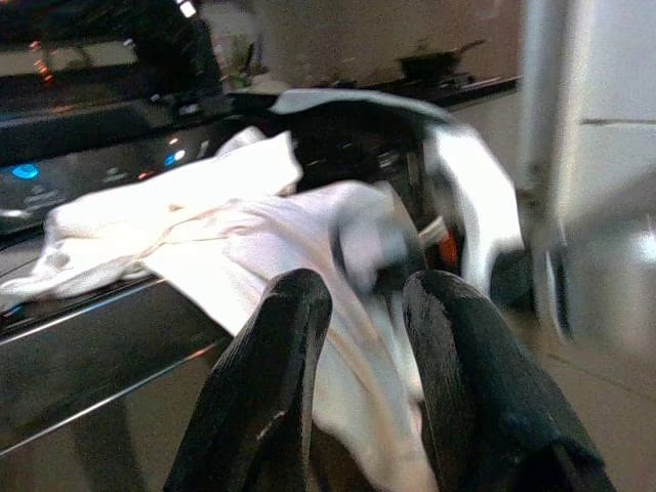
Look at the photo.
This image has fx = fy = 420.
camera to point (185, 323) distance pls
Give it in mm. Somewhere near 278 millimetres.
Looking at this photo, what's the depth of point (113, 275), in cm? 27.4 centimetres from the camera.
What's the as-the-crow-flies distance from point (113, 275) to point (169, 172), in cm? Approximately 8.5 centimetres.
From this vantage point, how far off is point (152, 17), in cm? Approximately 51.5 centimetres.
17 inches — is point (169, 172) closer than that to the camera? yes
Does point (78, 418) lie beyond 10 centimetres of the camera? yes
